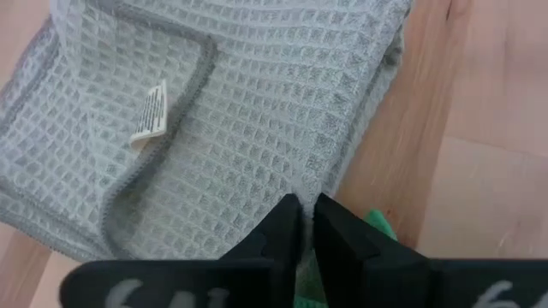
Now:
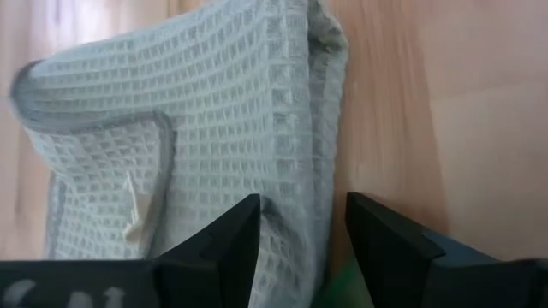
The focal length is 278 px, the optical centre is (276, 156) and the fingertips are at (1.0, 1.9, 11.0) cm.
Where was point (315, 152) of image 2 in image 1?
[347, 138]
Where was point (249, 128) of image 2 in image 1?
[288, 91]
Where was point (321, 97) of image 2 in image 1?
[368, 95]
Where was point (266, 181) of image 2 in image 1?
[292, 146]
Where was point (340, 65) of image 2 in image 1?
[389, 77]
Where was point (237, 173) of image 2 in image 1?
[263, 127]
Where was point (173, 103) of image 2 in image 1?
[222, 37]
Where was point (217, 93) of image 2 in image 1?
[270, 47]
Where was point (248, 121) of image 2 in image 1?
[289, 84]
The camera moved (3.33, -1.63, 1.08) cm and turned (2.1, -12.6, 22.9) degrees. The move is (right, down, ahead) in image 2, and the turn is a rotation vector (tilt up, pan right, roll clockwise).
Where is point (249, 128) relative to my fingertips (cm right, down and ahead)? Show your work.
In image 1: (288, 91)
Lens distortion: small
Without the rotation = (288, 91) rotated by (-2.1, 12.6, -22.9) degrees = (324, 88)
Shift in x = 324 - 249 = 75 px
Pixels from centre = 324 - 276 = 48 px
Depth = (focal length × move right - pixels from centre × move ahead) / shift = (278 × 3.33 - 48 × 1.08) / 75 = (925.74 - 51.84) / 75 = 873.9 / 75 = 11.7 cm
Right of the camera = (x - centre x) × depth / focal length = (249 - 276) × 11.7 / 278 = -1.1 cm
Down from the camera = (y - centre y) × depth / focal length = (128 - 156) × 11.7 / 278 = -1.2 cm
From the fingertips = (right, down, depth) - fingertips = (-1.1, -1.2, 11.7) - (1.0, 1.9, 11.0) = (-2.1, -3.1, 0.7) cm
If I closed now, would that point be between the fingertips? no
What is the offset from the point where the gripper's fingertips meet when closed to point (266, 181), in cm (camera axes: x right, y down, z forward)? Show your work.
In image 1: (292, 146)
Lens distortion: small
Without the rotation = (292, 146) rotated by (-2.1, 12.6, -22.9) degrees = (350, 138)
Shift in x = 350 - 266 = 84 px
Pixels from centre = 350 - 276 = 74 px
Depth = (focal length × move right - pixels from centre × move ahead) / shift = (278 × 3.33 - 74 × 1.08) / 84 = (925.74 - 79.92) / 84 = 845.82 / 84 = 10.1 cm
Right of the camera = (x - centre x) × depth / focal length = (266 - 276) × 10.1 / 278 = -0.4 cm
Down from the camera = (y - centre y) × depth / focal length = (181 - 156) × 10.1 / 278 = 0.9 cm
From the fingertips = (right, down, depth) - fingertips = (-0.4, 0.9, 10.1) - (1.0, 1.9, 11.0) = (-1.4, -1.0, -0.9) cm
If I closed now, would that point be between the fingertips? maybe
